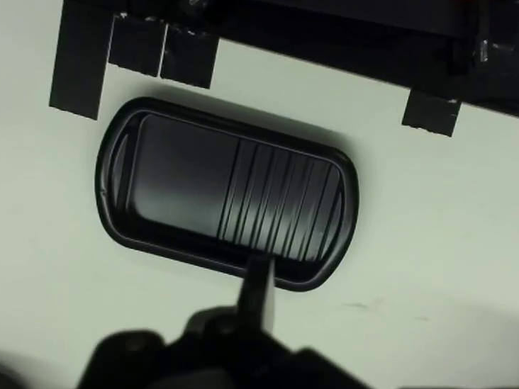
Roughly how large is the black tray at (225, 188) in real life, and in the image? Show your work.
True size ≈ 26.3 cm
Edge pixels: (97, 161), (354, 230)
Apparent size = sqrt((354 - 97)^2 + (230 - 161)^2) = 266 px
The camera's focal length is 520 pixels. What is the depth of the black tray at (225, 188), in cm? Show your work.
Depth = focal length * true size / apparent size = 520 * 26.3 / 266 = 51.4 cm
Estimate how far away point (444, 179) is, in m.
0.52
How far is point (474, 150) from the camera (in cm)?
51.4
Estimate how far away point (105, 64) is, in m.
0.51
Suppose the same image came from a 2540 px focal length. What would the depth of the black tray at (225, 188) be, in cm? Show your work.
Depth = focal length * true size / apparent size = 2540 * 26.3 / 266 = 251.1 cm
